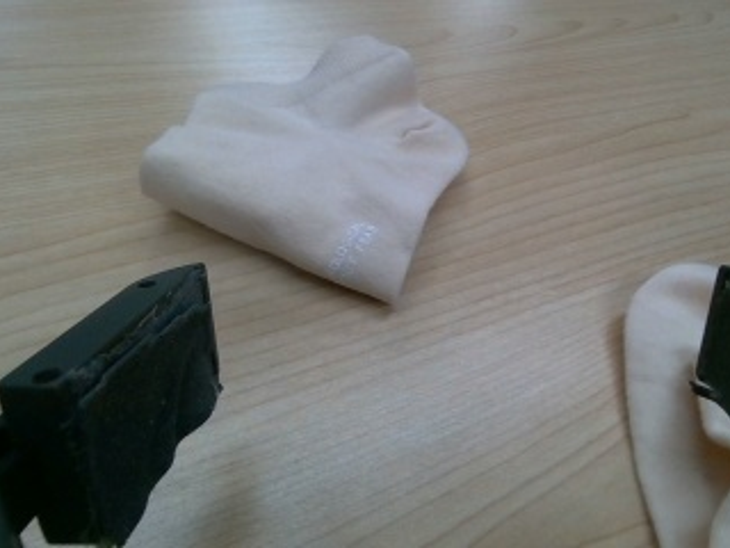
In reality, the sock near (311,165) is 8.4 cm wide.
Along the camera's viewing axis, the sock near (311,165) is 15.4 cm out.
